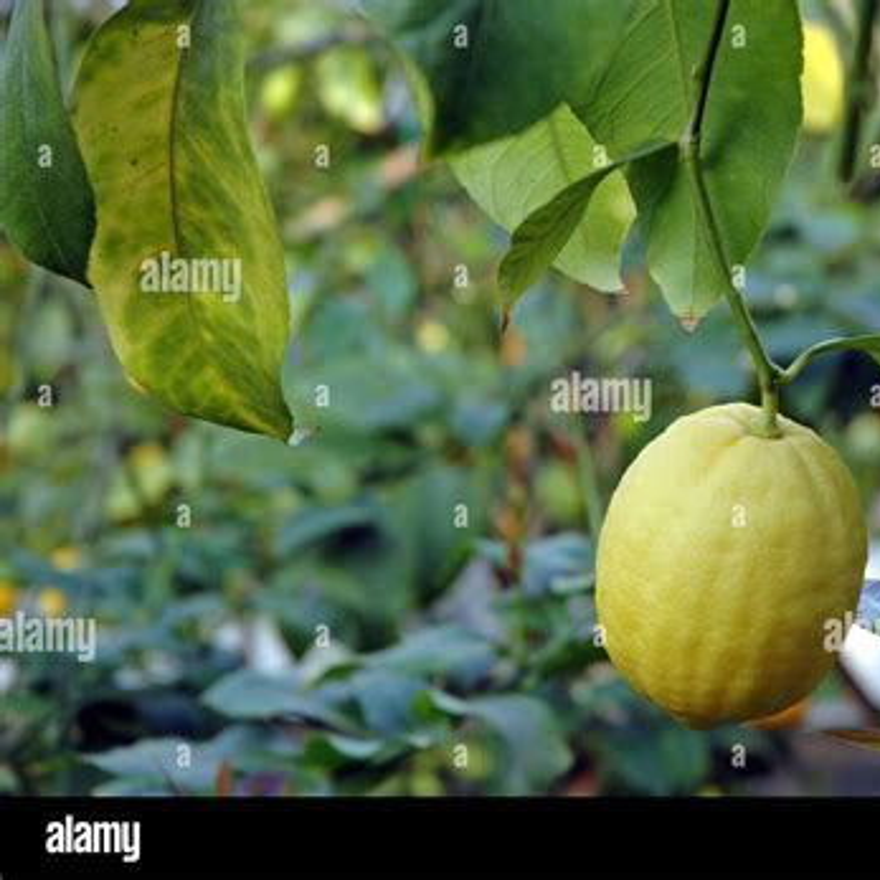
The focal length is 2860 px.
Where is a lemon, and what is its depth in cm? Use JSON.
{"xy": [729, 566], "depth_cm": 75.7}
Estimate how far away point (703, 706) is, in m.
0.78
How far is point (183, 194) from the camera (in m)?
0.81
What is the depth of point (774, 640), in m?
0.76
